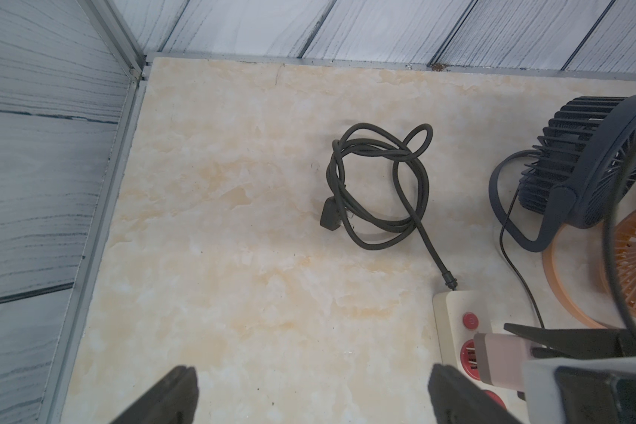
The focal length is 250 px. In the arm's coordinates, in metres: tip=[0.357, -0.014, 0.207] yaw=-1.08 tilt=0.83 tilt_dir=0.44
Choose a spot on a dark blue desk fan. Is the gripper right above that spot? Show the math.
Dark blue desk fan: at (591, 160)
Going straight down, the gripper lands at: (295, 344)
Gap right in the picture ≈ 0.264 m
Gap up in the picture ≈ 0.149 m
Picture right, in the arm's axes = (cos(yaw), sin(yaw)) = (cos(-1.08), sin(-1.08)) = (0.471, -0.882)
Picture up, in the arm's axes = (-sin(yaw), cos(yaw)) = (0.882, 0.471)
Move = gap right × picture right + gap up × picture up = 0.264 × (0.471, -0.882) + 0.149 × (0.882, 0.471) = (0.256, -0.163) m
Goal = tip + move = (0.357, -0.014) + (0.256, -0.163) = (0.613, -0.177) m
Length of the move = √(0.256² + (-0.163)²) = 0.303 m
Lined up (within 0.02 m)? 0.303 ≥ 0.02, so no
